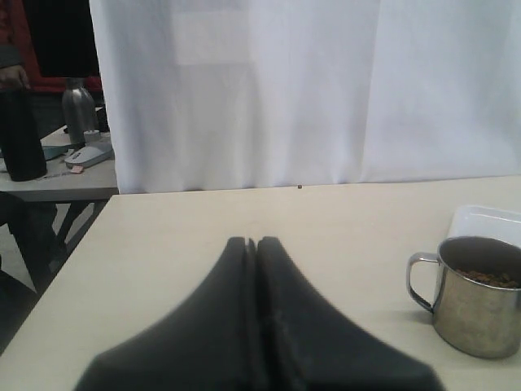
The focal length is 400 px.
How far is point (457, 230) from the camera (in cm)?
53.4
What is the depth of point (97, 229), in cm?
57.5
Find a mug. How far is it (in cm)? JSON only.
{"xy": [476, 315], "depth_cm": 33.4}
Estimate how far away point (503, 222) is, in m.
0.557
